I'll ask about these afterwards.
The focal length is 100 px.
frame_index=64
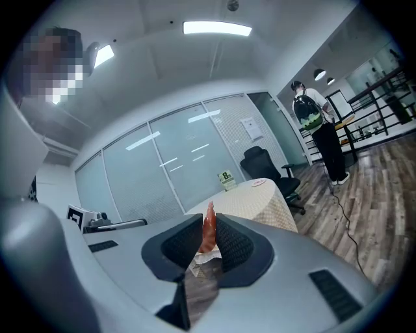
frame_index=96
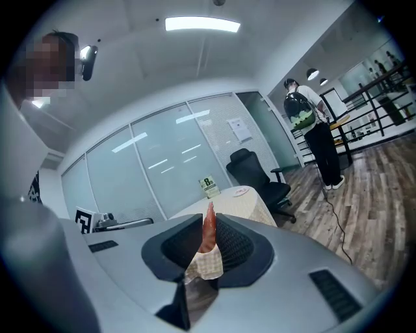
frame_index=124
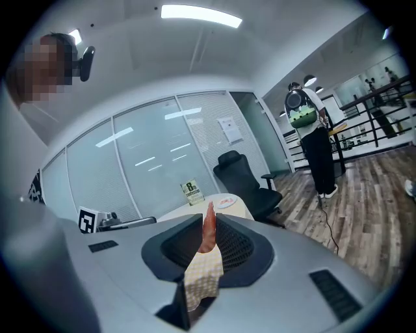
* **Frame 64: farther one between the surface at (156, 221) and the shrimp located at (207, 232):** surface at (156, 221)
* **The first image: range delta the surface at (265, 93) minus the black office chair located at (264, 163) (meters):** 0.69
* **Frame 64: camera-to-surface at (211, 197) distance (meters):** 1.34
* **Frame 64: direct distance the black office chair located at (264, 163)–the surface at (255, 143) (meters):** 0.48
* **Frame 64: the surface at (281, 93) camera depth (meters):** 2.04
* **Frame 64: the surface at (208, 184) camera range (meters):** 1.51
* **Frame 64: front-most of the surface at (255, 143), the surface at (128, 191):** surface at (128, 191)
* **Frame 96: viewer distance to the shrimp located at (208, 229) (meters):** 0.10
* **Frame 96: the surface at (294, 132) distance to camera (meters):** 2.27
